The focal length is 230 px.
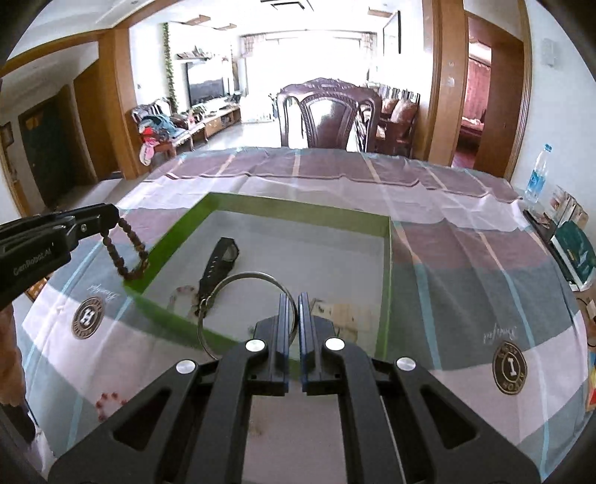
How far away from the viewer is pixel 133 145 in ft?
7.721

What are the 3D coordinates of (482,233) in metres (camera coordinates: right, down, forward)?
(0.387, -0.018, 0.357)

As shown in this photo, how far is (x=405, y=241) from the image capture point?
348 mm

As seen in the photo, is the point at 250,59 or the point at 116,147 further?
the point at 250,59

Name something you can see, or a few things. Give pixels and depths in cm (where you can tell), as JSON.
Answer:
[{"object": "wooden chair", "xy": [328, 119], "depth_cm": 86.7}, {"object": "pale bracelet", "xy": [178, 292]}, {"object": "green box", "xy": [171, 238], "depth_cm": 27.9}, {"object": "silver bangle", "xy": [238, 286]}, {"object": "black watch", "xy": [220, 264], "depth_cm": 28.2}, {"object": "red bead bracelet", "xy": [106, 401]}]

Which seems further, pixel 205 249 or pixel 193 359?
pixel 205 249

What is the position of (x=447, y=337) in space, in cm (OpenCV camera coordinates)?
(18.6, 11.6, 21.6)

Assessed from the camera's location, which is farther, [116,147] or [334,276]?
[116,147]

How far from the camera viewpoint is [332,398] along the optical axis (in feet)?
0.605

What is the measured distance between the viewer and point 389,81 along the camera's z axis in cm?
306.9

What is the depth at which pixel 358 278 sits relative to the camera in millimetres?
292

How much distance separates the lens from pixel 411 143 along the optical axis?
6.994 ft

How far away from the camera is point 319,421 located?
0.547 ft

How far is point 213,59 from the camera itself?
3397 mm

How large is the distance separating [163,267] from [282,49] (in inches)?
229.78

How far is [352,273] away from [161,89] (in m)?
4.017

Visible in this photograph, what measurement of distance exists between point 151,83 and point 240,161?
340.4 cm

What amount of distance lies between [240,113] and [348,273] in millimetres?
5031
